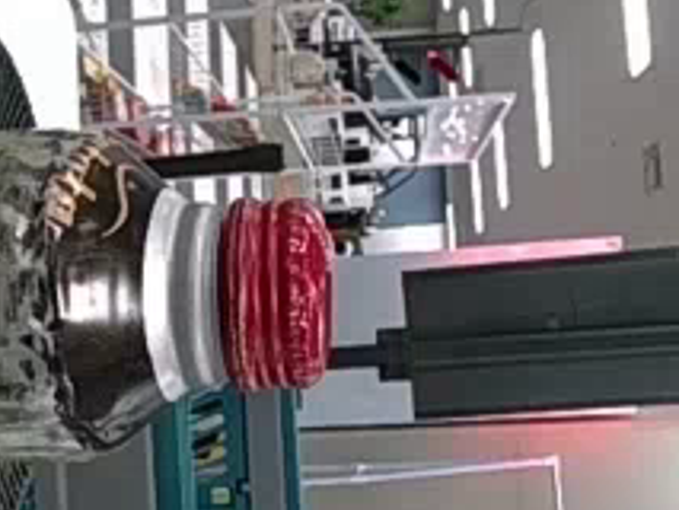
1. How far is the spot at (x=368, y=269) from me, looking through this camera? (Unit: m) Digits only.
2.30
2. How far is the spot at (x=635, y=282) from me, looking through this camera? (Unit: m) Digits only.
1.53
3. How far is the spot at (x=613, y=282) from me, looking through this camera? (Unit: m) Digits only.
1.54
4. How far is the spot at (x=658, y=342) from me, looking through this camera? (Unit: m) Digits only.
1.44
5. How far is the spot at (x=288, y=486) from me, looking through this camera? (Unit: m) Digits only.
0.54
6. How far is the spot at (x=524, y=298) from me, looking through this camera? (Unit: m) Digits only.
1.53
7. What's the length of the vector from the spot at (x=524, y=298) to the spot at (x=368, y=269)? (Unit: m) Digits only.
0.83
